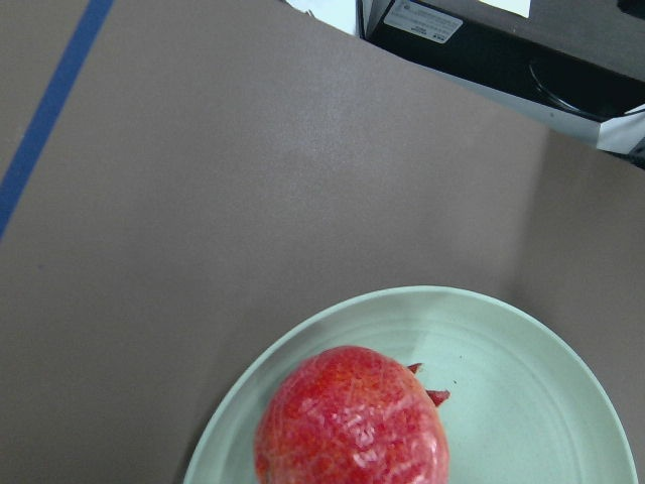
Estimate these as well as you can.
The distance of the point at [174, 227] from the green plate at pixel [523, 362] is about 197 mm.
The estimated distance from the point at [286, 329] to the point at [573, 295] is 172 mm.
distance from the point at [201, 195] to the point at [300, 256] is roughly 61 mm
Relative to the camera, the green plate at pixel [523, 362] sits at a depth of 249 mm.
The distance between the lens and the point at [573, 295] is 276 mm.
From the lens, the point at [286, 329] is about 241 mm away.
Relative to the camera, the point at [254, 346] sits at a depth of 236 mm.
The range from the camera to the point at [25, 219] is 222 mm.
